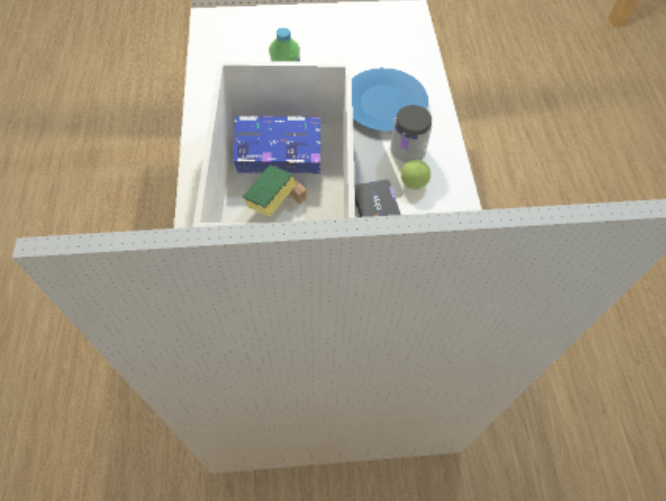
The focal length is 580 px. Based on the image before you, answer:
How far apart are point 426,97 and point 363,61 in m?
0.190

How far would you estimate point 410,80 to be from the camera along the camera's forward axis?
1.307 m

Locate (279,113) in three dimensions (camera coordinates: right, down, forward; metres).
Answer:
(-0.115, -0.295, 1.227)

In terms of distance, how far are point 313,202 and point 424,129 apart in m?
0.262

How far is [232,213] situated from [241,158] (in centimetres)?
10.9

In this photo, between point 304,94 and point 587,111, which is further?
point 587,111

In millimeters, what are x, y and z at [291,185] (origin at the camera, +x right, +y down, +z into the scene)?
(-79, -127, 1115)

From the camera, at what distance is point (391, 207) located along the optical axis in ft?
3.696

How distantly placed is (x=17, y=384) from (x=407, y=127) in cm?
124.0

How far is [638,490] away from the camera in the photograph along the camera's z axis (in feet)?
4.886

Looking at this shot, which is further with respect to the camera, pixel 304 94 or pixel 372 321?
pixel 304 94

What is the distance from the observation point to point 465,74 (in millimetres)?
2182

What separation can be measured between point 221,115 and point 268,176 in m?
0.148

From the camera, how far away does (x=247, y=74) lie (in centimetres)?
112.8

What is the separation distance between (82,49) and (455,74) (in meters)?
1.451

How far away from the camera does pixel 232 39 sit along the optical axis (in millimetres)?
1385

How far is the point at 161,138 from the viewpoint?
6.563 ft

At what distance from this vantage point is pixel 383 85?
4.312ft

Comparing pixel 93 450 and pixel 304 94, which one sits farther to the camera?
pixel 93 450

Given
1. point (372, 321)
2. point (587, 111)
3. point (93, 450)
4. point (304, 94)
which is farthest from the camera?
point (587, 111)

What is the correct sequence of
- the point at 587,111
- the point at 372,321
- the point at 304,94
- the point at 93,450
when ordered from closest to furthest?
the point at 372,321 < the point at 304,94 < the point at 93,450 < the point at 587,111

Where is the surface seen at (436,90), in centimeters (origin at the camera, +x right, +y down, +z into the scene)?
(24.0, -37.0, 131.6)

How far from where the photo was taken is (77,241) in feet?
1.693
